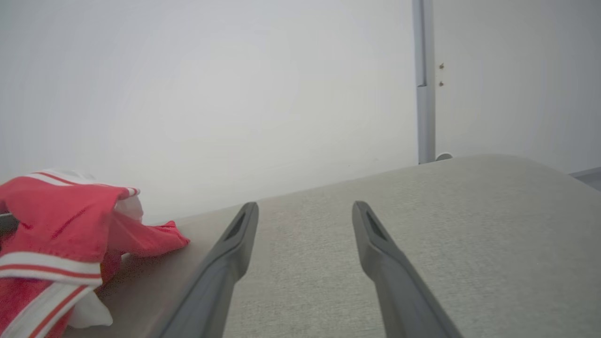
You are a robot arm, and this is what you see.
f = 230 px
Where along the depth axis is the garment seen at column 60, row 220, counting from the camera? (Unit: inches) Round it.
Looks like 6 in.
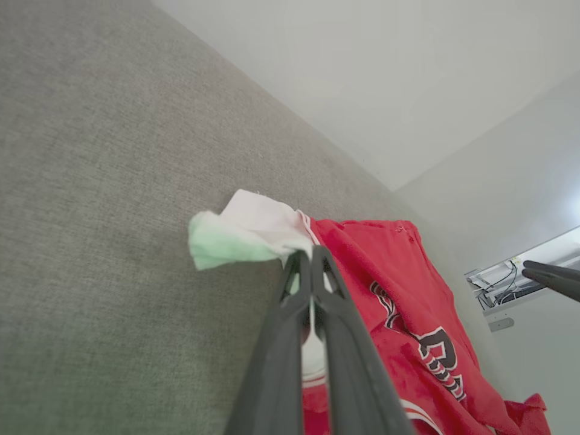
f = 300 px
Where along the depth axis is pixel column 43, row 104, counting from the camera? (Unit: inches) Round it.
Looks like 6 in.
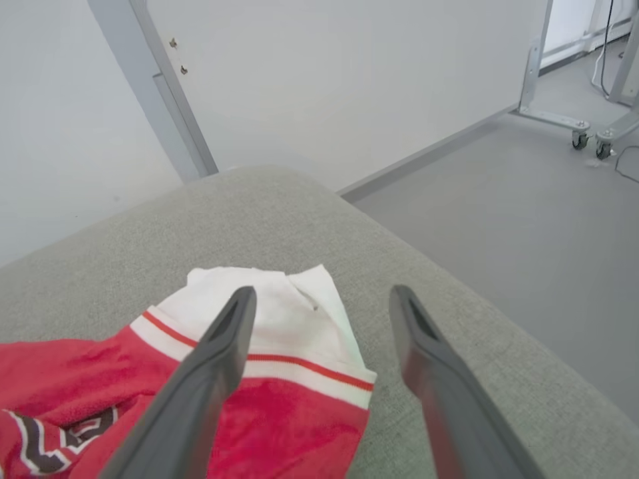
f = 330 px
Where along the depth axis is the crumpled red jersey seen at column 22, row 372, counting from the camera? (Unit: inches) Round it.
Looks like 8 in.
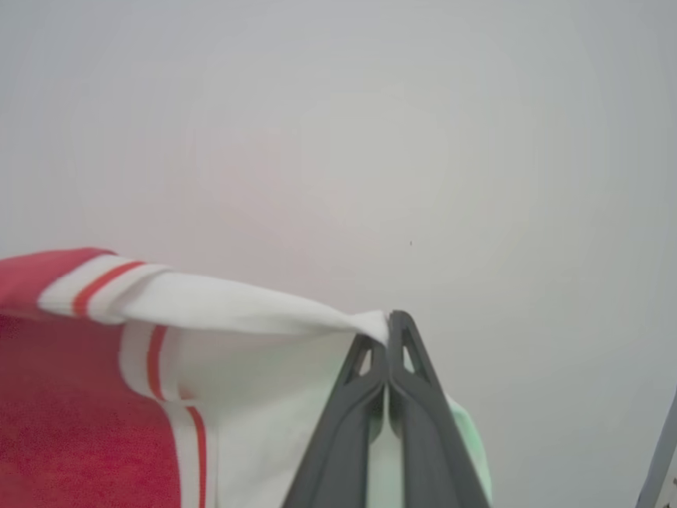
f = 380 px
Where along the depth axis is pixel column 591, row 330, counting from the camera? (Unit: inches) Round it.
Looks like 11 in.
